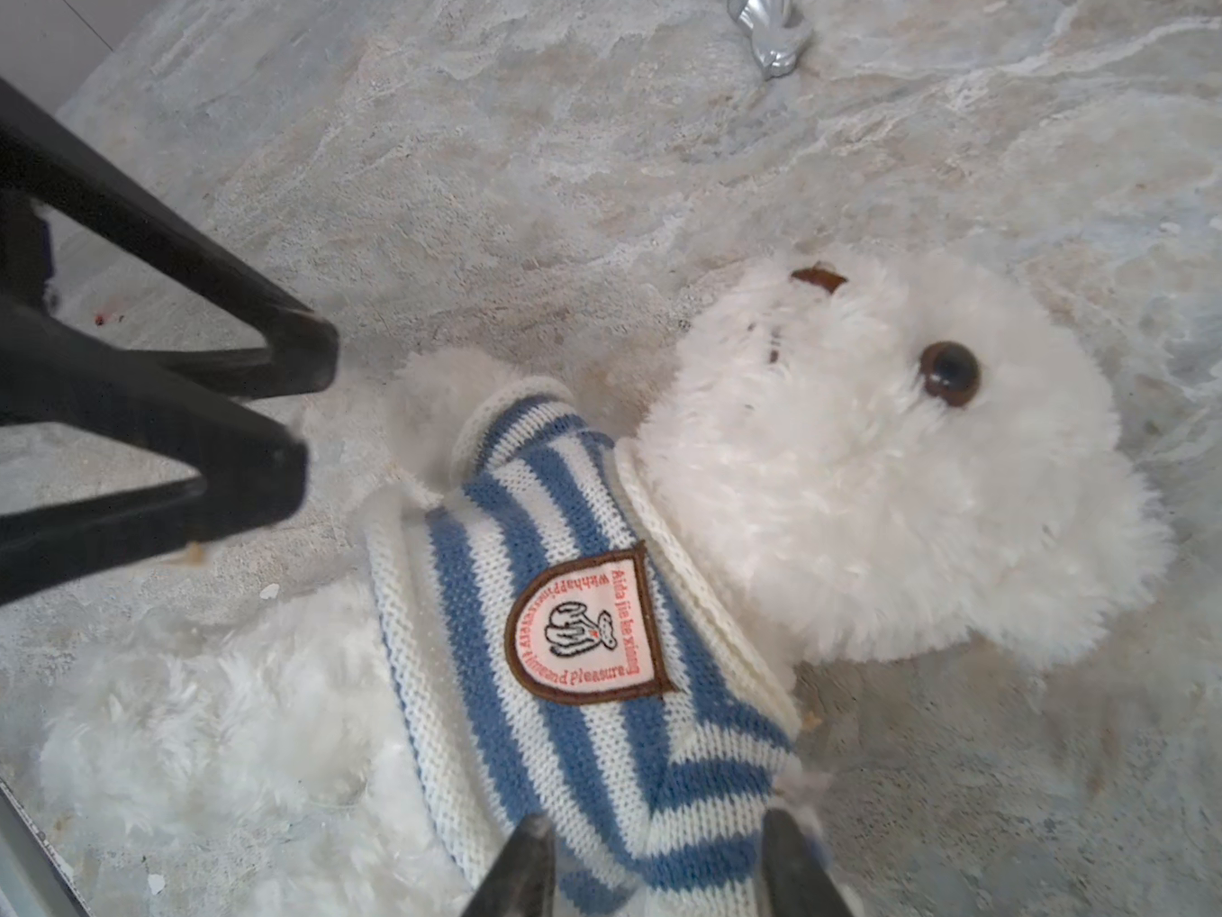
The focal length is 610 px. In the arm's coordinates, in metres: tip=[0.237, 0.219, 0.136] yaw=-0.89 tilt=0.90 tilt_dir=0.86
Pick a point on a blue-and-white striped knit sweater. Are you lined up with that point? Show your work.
Blue-and-white striped knit sweater: pixel (647, 777)
Spot straight below the gripper: (680, 829)
Offset right in the image ~ -0.007 m
Offset up in the image ~ 0.009 m
Image right, in the arm's axes = (cos(yaw), sin(yaw)) = (cos(-0.89), sin(-0.89)) = (0.629, -0.777)
Image up, in the arm's axes = (-sin(yaw), cos(yaw)) = (0.777, 0.629)
Move = offset right * image right + offset up * image up = -0.007 * (0.629, -0.777) + 0.009 * (0.777, 0.629) = (0.003, 0.011) m
Target = tip + move = (0.237, 0.219) + (0.003, 0.011) = (0.240, 0.230) m
Length of the move = sqrt(0.003**2 + 0.011**2) = 0.011 m
Lined up (within 0.02 m)? 0.011 < 0.02, so yes
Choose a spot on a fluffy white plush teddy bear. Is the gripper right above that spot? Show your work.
Fluffy white plush teddy bear: pixel (869, 488)
Spot straight below the gripper: (680, 829)
Offset right in the image ~ 0.049 m
Offset up in the image ~ 0.067 m
Image right, in the arm's axes = (cos(yaw), sin(yaw)) = (cos(-0.89), sin(-0.89)) = (0.629, -0.777)
Image up, in the arm's axes = (-sin(yaw), cos(yaw)) = (0.777, 0.629)
Move = offset right * image right + offset up * image up = 0.049 * (0.629, -0.777) + 0.067 * (0.777, 0.629) = (0.083, 0.004) m
Target = tip + move = (0.237, 0.219) + (0.083, 0.004) = (0.320, 0.223) m
Length of the move = sqrt(0.083**2 + 0.004**2) = 0.083 m
Lined up (within 0.02 m)? 0.083 >= 0.02, so no
